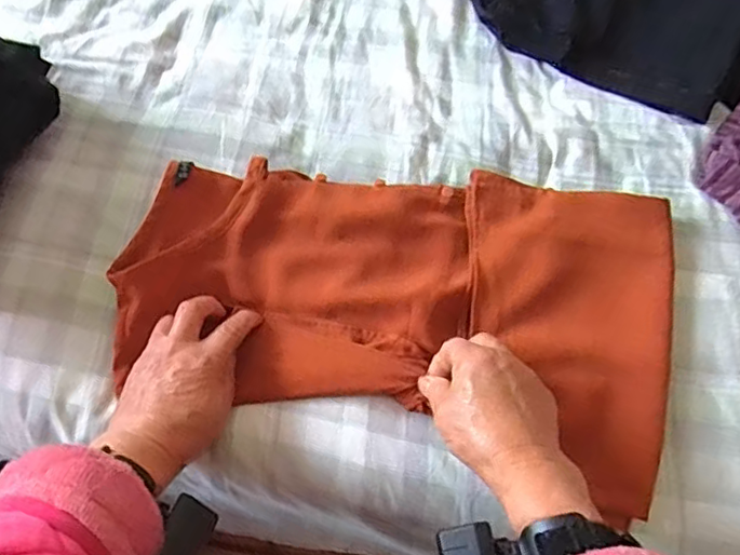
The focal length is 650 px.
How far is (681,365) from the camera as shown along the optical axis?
522 millimetres

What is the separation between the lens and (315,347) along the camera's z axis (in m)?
0.49

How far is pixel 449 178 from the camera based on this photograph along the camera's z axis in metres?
0.59

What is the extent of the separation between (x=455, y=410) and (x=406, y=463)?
0.08m

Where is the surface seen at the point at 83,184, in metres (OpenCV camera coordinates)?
(-0.254, -0.083, 0.553)

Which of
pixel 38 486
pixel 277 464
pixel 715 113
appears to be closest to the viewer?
pixel 38 486

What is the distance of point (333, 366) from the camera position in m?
0.49

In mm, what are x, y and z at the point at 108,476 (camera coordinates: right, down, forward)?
(-145, 111, 348)

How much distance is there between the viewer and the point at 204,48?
0.66 metres

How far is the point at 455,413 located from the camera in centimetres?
42.3

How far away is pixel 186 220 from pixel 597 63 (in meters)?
0.44

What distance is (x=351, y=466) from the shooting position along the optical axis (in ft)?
1.54

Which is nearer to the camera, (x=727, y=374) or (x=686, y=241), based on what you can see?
(x=727, y=374)

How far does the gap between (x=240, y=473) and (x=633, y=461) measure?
0.913ft

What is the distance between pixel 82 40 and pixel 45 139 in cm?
15.0

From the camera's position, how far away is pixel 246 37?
0.66 metres

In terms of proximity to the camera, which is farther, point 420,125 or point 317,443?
point 420,125

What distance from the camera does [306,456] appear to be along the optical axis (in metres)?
0.47

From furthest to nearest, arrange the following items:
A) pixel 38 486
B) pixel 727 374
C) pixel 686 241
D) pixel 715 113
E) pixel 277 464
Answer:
pixel 715 113, pixel 686 241, pixel 727 374, pixel 277 464, pixel 38 486

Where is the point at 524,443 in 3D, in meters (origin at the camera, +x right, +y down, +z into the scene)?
(0.091, 0.099, 0.395)

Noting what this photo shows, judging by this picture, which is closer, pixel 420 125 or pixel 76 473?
pixel 76 473

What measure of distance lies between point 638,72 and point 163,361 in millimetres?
536

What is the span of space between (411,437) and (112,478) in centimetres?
21.9
